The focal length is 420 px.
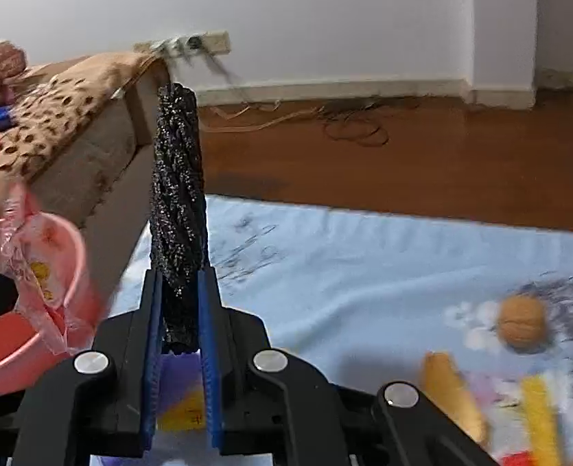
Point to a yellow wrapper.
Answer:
(541,431)

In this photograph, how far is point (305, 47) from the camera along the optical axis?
157.6 cm

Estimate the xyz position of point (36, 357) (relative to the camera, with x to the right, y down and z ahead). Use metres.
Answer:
(-0.175, 0.098, 0.260)

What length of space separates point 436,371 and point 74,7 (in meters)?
1.953

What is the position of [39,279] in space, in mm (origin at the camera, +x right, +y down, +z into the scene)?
(-119, 26, 181)

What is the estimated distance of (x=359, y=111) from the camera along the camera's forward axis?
1.586 m

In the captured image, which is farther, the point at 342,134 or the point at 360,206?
the point at 342,134

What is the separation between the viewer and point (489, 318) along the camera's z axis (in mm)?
291

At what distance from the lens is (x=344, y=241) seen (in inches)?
14.05

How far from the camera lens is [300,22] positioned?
1508mm

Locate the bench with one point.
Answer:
(390, 272)

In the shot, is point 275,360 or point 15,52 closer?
point 275,360

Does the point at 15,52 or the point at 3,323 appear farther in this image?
the point at 15,52

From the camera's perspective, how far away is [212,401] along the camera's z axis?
7.7 centimetres

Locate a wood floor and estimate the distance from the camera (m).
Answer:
(425, 156), 1.341 m

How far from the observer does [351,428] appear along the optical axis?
76 millimetres

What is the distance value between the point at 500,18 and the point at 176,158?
1.599 metres

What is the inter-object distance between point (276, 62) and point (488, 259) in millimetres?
1506

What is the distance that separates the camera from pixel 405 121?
1.510m

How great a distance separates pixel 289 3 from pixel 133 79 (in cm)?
89.3
